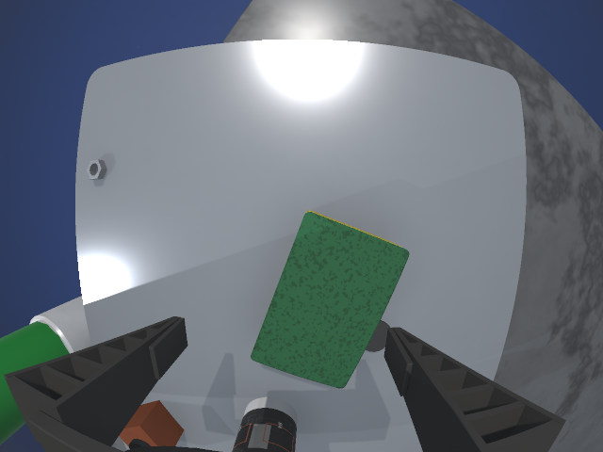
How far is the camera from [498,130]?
0.189 meters

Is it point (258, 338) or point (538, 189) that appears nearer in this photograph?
point (258, 338)

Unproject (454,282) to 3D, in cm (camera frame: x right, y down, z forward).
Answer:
(12.0, 4.4, 20.0)

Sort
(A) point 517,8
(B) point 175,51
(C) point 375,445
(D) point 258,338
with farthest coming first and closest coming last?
(A) point 517,8
(C) point 375,445
(B) point 175,51
(D) point 258,338

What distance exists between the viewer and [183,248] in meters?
0.205

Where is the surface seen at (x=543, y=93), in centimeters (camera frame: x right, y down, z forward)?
(23.0, -12.6, 18.4)

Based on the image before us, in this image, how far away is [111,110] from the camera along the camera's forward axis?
0.198 m

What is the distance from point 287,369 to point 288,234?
0.092 metres

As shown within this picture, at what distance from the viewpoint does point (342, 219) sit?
0.199 m

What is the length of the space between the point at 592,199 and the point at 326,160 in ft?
0.947

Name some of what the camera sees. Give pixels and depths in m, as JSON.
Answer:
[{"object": "nut", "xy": [93, 169], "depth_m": 0.200}, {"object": "sponge", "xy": [328, 300], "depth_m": 0.165}, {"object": "block", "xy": [153, 426], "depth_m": 0.191}]

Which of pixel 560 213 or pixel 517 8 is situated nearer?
pixel 560 213

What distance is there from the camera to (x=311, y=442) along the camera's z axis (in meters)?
0.218

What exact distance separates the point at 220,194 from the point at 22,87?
1692 millimetres

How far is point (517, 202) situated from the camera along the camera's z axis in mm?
193

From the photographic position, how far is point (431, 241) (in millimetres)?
198

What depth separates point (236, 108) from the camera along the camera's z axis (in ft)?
0.640

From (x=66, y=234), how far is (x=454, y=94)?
1.303 m
